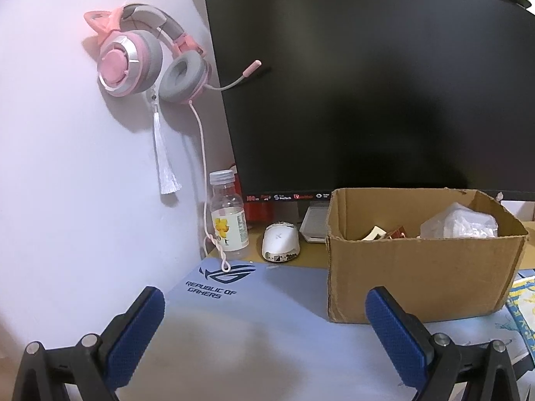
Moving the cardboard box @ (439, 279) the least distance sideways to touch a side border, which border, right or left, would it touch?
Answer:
right
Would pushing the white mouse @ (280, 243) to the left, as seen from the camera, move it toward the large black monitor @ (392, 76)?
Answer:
no
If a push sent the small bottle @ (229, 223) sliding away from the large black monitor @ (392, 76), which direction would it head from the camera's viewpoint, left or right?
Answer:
left
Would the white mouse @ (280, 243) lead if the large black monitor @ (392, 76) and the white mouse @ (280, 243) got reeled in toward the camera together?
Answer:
no
